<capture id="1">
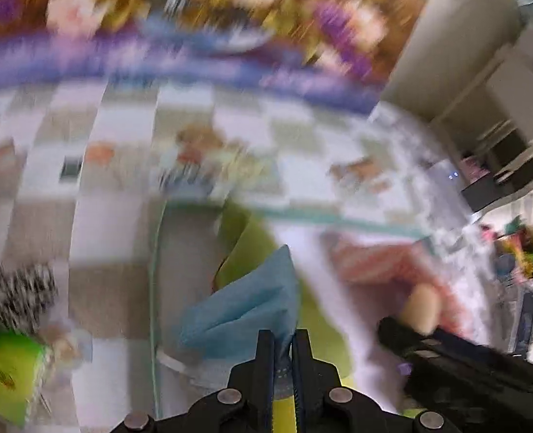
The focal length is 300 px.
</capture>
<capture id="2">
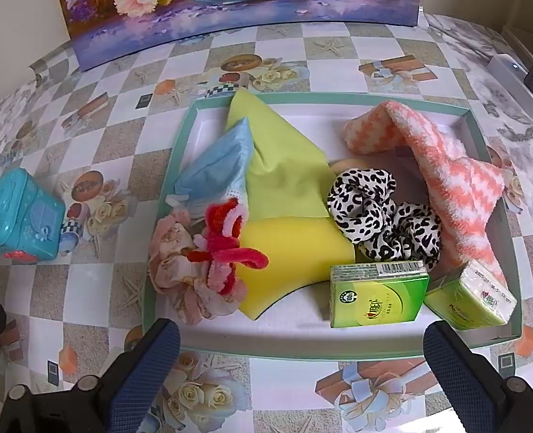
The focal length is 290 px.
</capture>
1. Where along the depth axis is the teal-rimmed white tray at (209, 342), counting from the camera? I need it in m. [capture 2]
0.209
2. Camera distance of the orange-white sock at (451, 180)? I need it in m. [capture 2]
0.151
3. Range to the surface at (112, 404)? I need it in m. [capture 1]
0.152
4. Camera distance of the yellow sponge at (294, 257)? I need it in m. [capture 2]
0.192
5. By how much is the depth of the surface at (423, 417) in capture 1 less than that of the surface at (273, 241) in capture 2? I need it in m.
0.138
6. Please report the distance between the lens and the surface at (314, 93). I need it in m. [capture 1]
0.400
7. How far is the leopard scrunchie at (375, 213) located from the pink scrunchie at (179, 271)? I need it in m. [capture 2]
0.135
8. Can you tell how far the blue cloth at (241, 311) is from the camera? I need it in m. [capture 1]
0.141
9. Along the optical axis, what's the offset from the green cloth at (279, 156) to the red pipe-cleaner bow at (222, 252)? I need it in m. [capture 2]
-0.078
